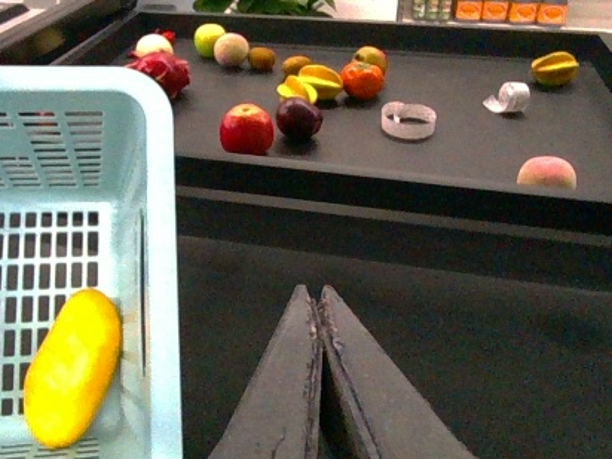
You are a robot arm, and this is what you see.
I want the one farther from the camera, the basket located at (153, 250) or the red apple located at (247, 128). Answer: The red apple, it's more distant.
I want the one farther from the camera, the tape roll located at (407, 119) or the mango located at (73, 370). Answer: The tape roll, it's more distant.
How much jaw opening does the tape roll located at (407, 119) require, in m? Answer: My estimate is 0.100 m.
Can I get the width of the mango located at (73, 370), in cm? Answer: Around 6.4 cm, I'd say.
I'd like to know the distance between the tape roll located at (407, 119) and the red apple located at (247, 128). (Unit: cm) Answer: Close to 32.1 cm.
